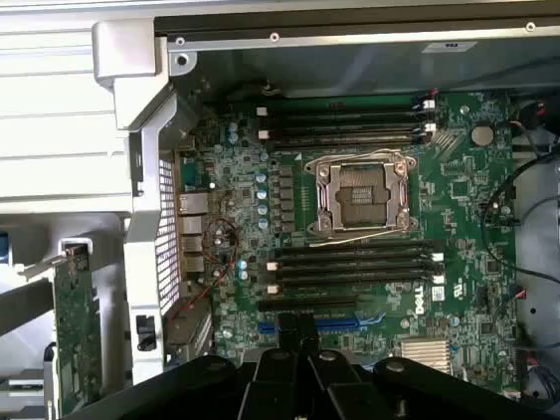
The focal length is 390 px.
The green motherboard at pixel (465, 187) is how far from the camera in centimetres?
Answer: 36.5cm.
Is the square metal processor socket at pixel (360, 195) at less than 45cm from the camera? Reply YES or NO.
Answer: YES.
For my depth test, please say which of the spot at (77, 317) and the spot at (507, 273) is the farther object.
Answer: The spot at (507, 273).
please estimate depth for the spot at (413, 149)
(Unit: centimetres)
Answer: 36.2cm.
Tell me the distance from the viewpoint to the spot at (226, 341). (Unit: centimetres)
Answer: 36.0cm.
